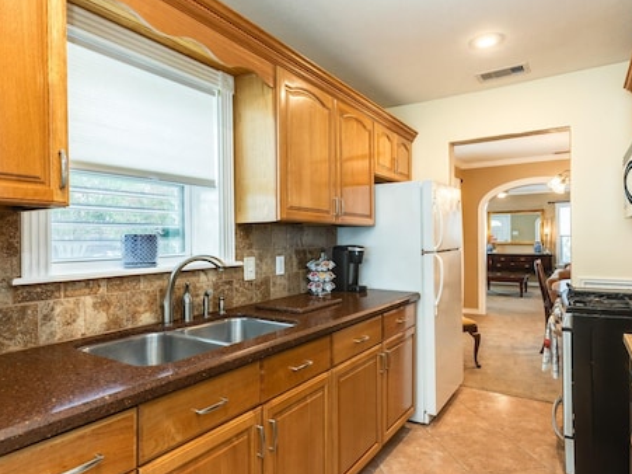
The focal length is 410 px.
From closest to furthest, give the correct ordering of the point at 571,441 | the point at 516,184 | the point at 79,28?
the point at 79,28
the point at 571,441
the point at 516,184

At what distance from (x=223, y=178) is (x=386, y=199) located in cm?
123

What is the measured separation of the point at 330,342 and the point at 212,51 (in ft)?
4.56

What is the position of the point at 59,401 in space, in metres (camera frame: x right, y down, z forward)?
(-0.59, 0.38, 0.96)

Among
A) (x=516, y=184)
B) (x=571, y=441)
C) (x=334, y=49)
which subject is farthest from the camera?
(x=516, y=184)

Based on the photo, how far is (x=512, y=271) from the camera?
9478mm

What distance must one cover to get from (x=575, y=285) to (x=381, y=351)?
165 cm

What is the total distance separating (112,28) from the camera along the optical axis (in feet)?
5.72

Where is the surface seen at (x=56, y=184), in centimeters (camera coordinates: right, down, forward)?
(-75, -15, 122)

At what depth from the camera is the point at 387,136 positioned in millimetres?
3233

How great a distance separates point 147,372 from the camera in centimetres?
115

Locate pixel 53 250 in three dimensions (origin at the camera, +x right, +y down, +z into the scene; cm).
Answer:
(-100, 5, 161)

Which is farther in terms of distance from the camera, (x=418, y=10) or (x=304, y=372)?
(x=418, y=10)

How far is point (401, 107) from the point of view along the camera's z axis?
3.72m

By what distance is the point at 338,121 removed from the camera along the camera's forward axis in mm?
2609

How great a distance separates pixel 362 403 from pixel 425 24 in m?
2.10

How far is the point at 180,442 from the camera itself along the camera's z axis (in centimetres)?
116

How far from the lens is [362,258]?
2886mm

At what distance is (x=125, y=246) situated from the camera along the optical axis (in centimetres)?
182

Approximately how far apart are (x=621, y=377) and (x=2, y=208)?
2.69 m

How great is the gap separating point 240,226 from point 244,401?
45.2 inches

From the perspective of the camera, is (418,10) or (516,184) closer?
(418,10)
